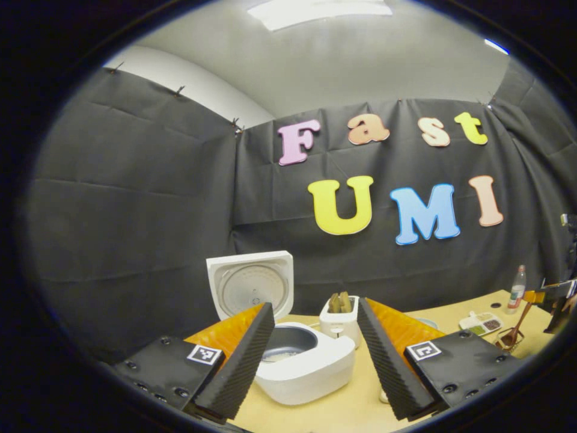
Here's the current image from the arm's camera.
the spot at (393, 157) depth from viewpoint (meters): 0.915
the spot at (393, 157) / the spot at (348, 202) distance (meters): 0.397
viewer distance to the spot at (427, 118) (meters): 0.824
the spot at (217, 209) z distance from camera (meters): 1.190
